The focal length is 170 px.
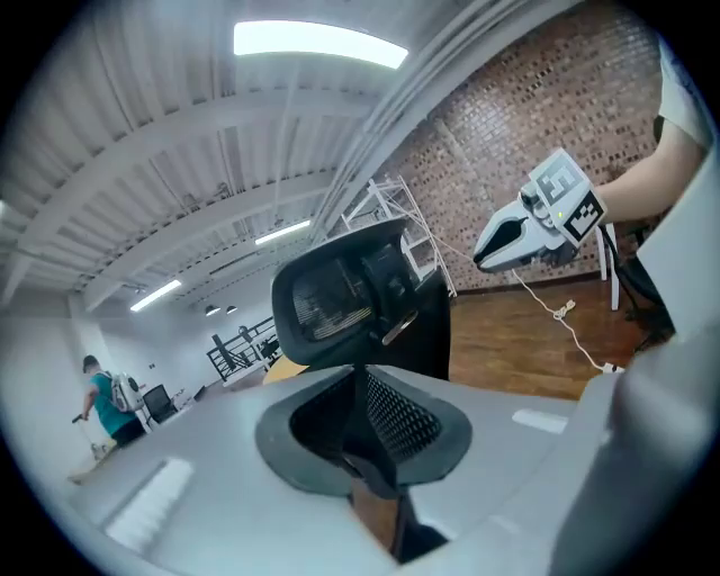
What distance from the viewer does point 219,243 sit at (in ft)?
10.257

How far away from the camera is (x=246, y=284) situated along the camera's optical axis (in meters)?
4.588

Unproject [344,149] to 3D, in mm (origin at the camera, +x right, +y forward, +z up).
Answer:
(-274, 2478, 2351)

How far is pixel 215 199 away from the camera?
6.355 feet

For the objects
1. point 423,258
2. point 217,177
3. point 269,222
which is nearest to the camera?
point 217,177

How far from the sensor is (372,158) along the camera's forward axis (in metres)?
2.480

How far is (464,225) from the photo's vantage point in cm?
195.0

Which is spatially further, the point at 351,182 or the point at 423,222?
the point at 351,182

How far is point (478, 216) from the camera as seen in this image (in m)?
1.743

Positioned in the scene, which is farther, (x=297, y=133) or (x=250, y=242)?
(x=250, y=242)

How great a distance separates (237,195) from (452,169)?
3080 millimetres

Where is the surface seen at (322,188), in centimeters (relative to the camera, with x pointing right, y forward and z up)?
(-71.1, 286.7, 178.5)

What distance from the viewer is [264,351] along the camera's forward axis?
3.412m

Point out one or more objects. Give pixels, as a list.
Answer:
- headrest [336,293]

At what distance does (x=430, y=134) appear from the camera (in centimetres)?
161.8

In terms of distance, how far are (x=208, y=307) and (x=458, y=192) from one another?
630.2 centimetres

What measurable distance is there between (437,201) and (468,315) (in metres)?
1.572

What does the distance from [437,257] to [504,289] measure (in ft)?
3.476
